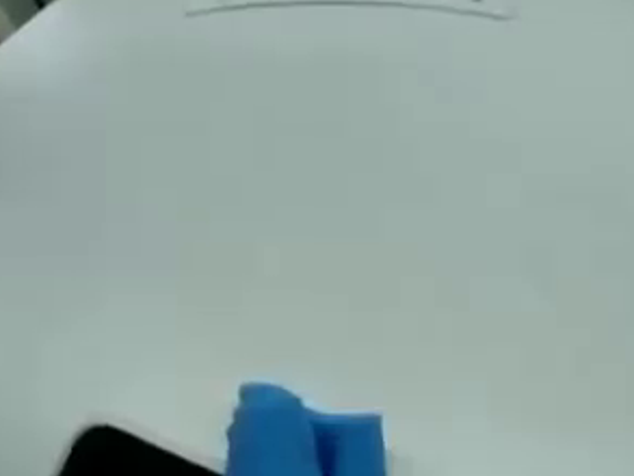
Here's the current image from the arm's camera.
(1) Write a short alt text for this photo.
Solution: A mostly bare, pale surface with a soft-looking blue object and part of a dark object along the bottom edge.
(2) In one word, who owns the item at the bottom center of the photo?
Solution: Unknown
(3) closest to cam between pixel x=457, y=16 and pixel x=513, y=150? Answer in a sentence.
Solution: Looking at pixel x=457, y=16 and pixel x=513, y=150, what sits nearer the lens is pixel x=513, y=150.
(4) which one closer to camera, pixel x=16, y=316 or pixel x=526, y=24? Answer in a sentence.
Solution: Between pixel x=16, y=316 and pixel x=526, y=24, the lens is nearest to pixel x=16, y=316.
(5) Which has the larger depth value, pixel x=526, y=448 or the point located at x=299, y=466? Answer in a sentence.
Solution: As for pixel x=526, y=448 and the point located at x=299, y=466, the farther away is pixel x=526, y=448.
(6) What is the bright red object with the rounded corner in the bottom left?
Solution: The object with the rounded corner in the bottom left is black, not red, and it's unclear what it is.
